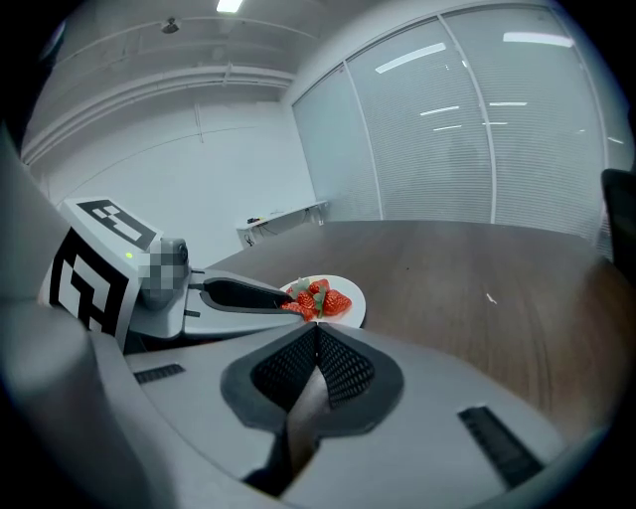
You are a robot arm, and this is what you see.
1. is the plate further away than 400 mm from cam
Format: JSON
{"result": false}
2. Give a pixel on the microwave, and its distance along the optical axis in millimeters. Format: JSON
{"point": null, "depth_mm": null}
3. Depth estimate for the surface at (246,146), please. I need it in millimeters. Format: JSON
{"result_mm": 1748}
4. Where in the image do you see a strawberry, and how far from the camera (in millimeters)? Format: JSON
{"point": [299, 307], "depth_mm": 159}
